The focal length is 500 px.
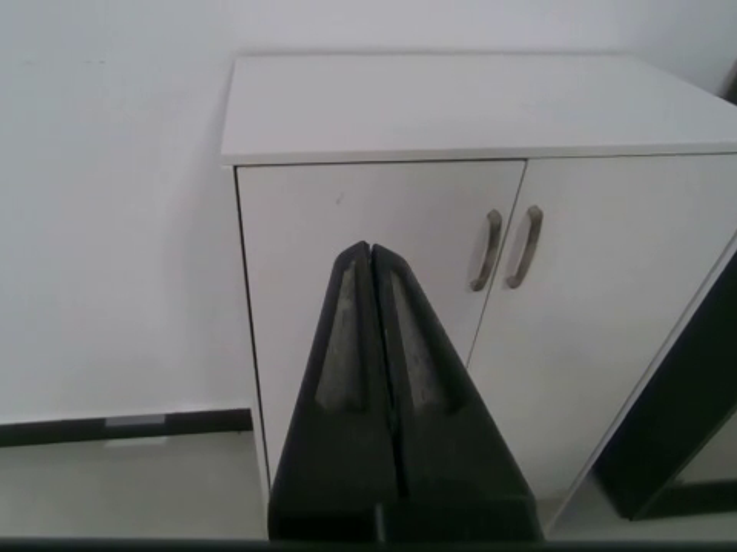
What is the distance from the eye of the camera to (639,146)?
0.485m

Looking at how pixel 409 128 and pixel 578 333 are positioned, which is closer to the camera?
pixel 409 128

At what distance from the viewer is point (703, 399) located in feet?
2.969

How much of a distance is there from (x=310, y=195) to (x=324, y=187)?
0.55 inches

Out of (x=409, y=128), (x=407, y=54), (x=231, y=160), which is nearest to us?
(x=231, y=160)

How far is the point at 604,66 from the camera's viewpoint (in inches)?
27.63

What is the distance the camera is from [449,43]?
713 millimetres

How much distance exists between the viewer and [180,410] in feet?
3.752

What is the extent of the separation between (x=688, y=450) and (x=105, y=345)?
1138 millimetres

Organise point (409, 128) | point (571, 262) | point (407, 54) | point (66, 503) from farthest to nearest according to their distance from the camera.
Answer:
point (66, 503)
point (407, 54)
point (571, 262)
point (409, 128)

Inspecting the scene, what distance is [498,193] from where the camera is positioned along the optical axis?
488mm

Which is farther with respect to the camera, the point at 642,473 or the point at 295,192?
the point at 642,473

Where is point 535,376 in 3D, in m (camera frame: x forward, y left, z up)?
(0.715, -0.233, -0.142)

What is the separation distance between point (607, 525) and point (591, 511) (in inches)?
1.55

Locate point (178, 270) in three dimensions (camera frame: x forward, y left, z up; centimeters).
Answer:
(87.7, 34.6, 1.0)

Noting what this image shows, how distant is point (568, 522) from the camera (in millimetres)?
1151

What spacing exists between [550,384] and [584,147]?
38.8 cm

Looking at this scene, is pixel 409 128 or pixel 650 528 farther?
pixel 650 528

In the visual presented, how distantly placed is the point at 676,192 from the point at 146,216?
73.5cm

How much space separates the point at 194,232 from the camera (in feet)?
2.726

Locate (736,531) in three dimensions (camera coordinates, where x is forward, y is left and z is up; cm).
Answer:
(114.9, -82.0, -57.3)

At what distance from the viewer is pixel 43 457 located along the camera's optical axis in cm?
109.7

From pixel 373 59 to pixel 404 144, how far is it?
29.9cm
